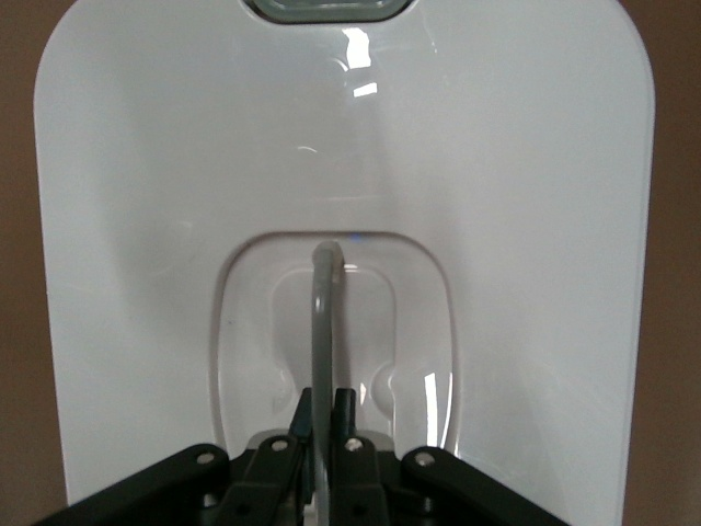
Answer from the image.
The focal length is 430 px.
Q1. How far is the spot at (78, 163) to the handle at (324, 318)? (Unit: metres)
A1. About 0.110 metres.

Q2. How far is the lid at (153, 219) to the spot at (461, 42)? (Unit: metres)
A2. About 0.132 metres.

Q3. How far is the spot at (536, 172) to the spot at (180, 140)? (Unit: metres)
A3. About 0.136 metres.

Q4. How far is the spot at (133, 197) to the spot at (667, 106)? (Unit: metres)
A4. About 0.287 metres.

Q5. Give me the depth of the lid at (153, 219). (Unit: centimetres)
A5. About 15.6 centimetres.

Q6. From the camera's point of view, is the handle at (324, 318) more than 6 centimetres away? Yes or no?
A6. Yes.

